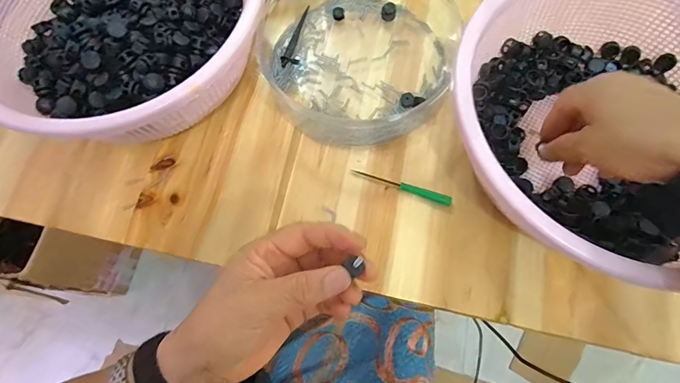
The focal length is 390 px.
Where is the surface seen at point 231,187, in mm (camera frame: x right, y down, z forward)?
(-107, -4, 385)

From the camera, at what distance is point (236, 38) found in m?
0.323

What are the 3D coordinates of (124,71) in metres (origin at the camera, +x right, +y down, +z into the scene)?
(-0.199, -0.110, 0.355)

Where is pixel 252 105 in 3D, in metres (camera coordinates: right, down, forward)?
(-0.095, -0.093, 0.420)

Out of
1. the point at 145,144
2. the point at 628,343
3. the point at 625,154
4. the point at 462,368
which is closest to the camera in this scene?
the point at 625,154

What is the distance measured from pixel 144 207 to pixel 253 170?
11.2cm

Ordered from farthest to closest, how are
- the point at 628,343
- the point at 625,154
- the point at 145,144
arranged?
the point at 145,144 → the point at 628,343 → the point at 625,154

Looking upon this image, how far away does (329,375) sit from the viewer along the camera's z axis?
0.561m

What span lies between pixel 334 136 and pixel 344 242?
0.171 metres

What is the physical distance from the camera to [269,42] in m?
0.432

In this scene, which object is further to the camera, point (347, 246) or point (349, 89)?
point (349, 89)

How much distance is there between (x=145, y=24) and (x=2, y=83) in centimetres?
26.2

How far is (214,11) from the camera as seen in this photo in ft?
1.366

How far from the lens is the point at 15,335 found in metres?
1.064

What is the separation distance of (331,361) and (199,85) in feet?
1.427

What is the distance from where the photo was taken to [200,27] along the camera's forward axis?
15.85 inches

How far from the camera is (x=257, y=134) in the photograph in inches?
16.04

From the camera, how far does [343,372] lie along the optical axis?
56.5cm

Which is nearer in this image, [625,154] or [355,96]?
[625,154]

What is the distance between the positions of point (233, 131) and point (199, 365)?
0.784 ft

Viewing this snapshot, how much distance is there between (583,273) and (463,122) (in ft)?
0.629

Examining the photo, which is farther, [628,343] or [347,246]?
[628,343]

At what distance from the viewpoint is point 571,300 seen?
1.152 ft
